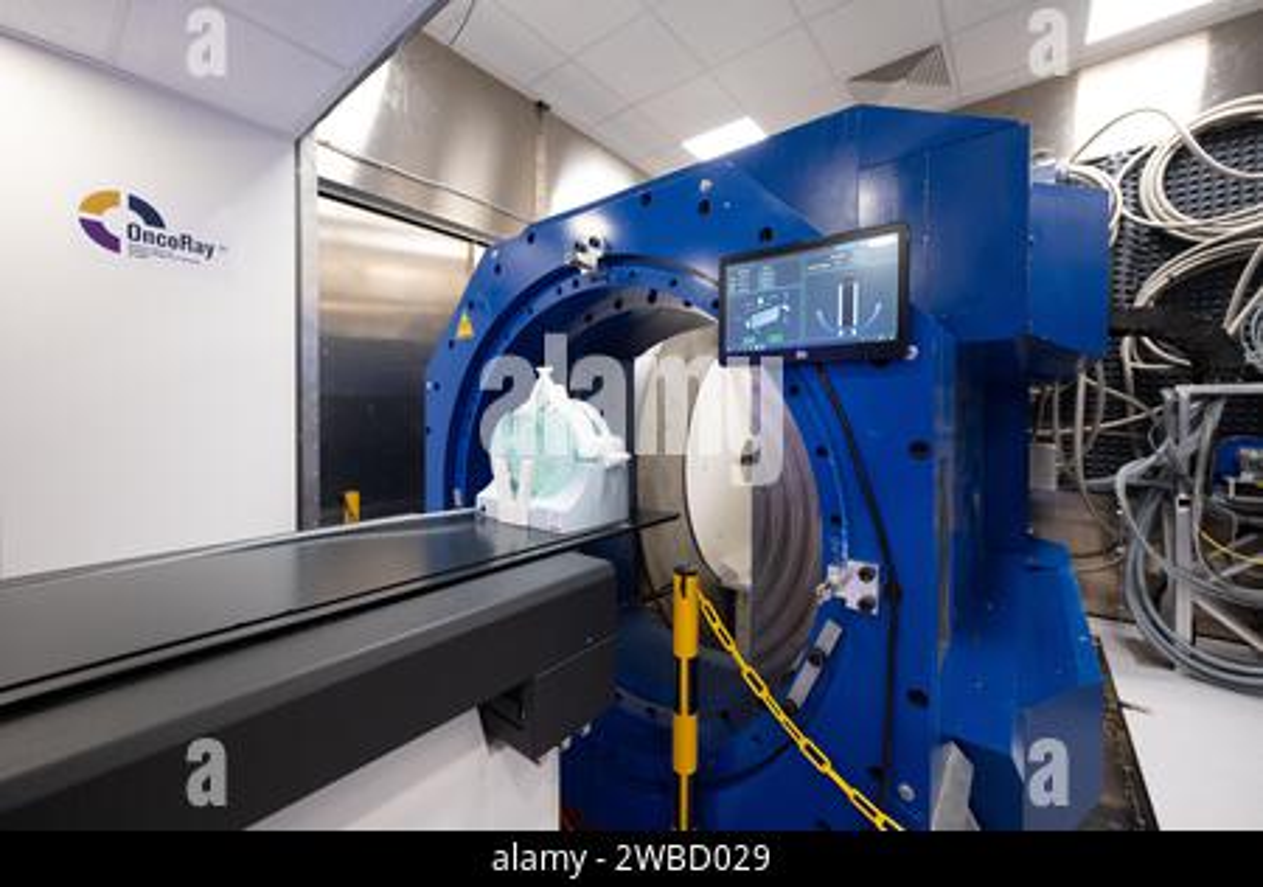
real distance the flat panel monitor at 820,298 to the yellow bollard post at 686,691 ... 3.8 feet
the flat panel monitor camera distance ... 5.3 feet
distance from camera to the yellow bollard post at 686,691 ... 6.0 feet
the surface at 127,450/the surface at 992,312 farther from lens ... the surface at 127,450
